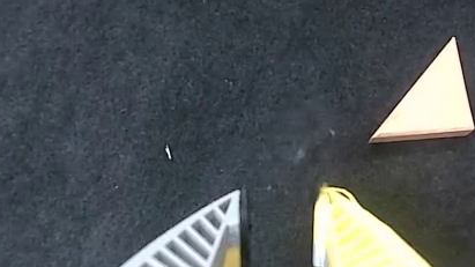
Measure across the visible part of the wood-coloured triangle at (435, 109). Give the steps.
Real size ≈ 2.4 cm
Edge pixels: (409, 88), (467, 134)
Apparent size = √((467 - 409)² + (134 - 88)²) = 74 px
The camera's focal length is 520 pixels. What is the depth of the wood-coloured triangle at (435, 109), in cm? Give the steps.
Distance from the camera = focal length × real size / apparent size = 520 × 2.4 / 74 = 16.9 cm
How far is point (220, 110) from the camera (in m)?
0.179
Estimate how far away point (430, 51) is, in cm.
18.9
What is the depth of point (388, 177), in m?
0.175
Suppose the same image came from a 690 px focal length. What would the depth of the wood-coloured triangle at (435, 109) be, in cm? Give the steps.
Distance from the camera = focal length × real size / apparent size = 690 × 2.4 / 74 = 22.4 cm
